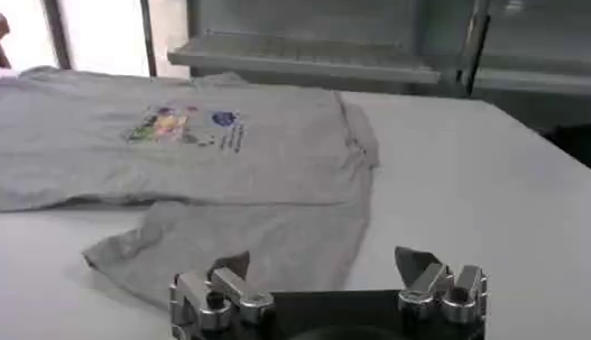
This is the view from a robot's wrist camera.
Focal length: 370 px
Judging from the image, how far is point (x=474, y=43) from point (x=74, y=313)? Use inches. Tell me briefly.
Roughly 46.4 inches.

which of point (x=423, y=52) and point (x=74, y=313) does the camera see from farther away
Answer in a sentence.
The farther one is point (x=423, y=52).

Of point (x=137, y=190) and point (x=76, y=37), is the latter farther from the camera?
yes

